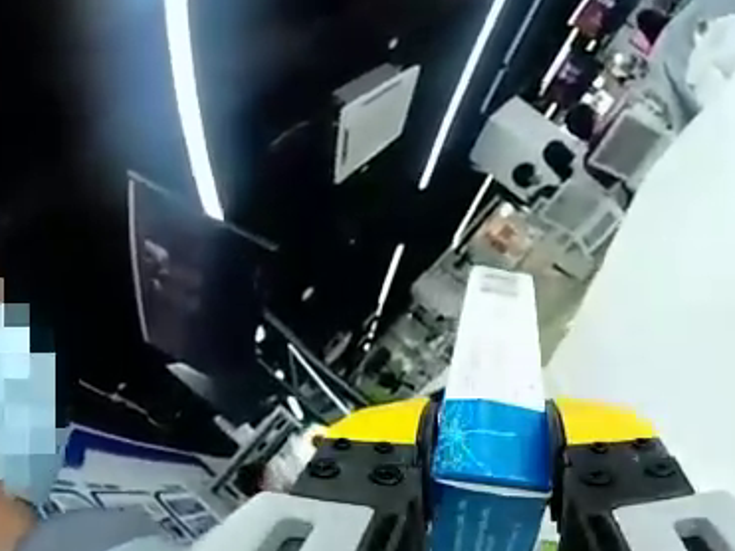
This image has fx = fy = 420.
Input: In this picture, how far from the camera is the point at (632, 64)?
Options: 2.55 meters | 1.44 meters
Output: 2.55 meters
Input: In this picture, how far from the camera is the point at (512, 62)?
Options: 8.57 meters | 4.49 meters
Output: 4.49 meters
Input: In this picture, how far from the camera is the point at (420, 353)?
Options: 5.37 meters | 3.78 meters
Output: 5.37 meters
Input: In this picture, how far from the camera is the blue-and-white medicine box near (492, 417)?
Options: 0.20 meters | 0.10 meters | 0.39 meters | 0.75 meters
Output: 0.10 meters
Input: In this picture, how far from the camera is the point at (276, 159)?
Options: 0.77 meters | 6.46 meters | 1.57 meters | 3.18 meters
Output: 3.18 meters
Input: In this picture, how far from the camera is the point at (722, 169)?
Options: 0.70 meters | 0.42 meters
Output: 0.42 meters
